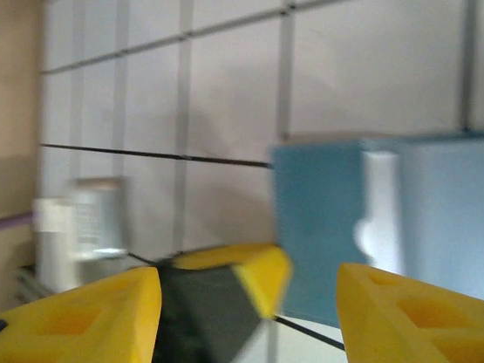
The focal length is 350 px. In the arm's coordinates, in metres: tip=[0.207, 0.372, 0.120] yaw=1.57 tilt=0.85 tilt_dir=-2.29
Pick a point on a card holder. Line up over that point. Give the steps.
Card holder: pixel (326, 223)
Where the gripper would land: (388, 228)
Offset right in the image ≈ -0.032 m
Offset up in the image ≈ 0.001 m
Image right, in the arm's axes = (cos(yaw), sin(yaw)) = (cos(1.57), sin(1.57)) = (0.001, 1.000)
Image up, in the arm's axes = (-sin(yaw), cos(yaw)) = (-1.000, 0.001)
Move = offset right * image right + offset up * image up = -0.032 * (0.001, 1.000) + 0.001 * (-1.000, 0.001) = (-0.001, -0.032) m
New position = tip + move = (0.207, 0.372) + (-0.001, -0.032) = (0.206, 0.340) m
Distance to move = sqrt((-0.001)^2 + (-0.032)^2) = 0.032 m
Lined up already (within 0.02 m)? 0.032 >= 0.02, so no
